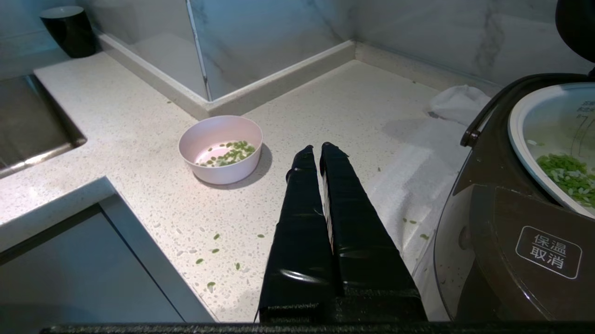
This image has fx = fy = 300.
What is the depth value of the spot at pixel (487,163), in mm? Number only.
214
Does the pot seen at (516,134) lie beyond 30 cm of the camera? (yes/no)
no
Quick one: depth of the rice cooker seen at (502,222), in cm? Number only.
13.9
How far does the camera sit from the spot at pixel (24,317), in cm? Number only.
47.0
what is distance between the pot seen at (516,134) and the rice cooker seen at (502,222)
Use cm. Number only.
12.5
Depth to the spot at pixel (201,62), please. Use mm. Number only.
454
